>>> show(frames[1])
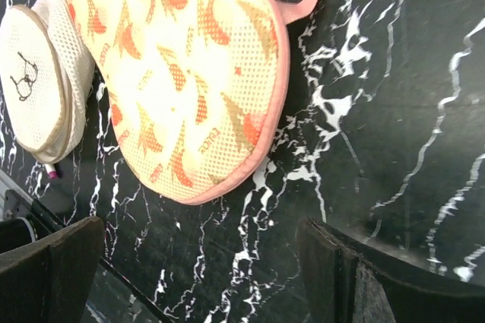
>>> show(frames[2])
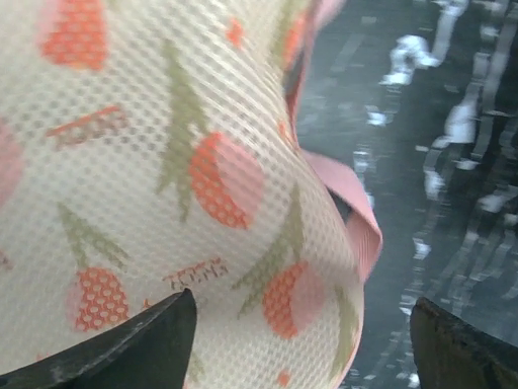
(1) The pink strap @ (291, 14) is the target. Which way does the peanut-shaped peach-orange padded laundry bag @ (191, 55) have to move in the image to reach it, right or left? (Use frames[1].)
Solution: Right
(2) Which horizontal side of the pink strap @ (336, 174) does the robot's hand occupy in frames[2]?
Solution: Left
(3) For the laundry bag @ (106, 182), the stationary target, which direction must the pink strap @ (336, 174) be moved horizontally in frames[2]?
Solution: Left
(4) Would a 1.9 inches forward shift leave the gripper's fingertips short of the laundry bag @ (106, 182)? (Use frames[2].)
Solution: No
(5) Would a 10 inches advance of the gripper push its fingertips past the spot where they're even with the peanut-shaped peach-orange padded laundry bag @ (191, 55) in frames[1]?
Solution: Yes
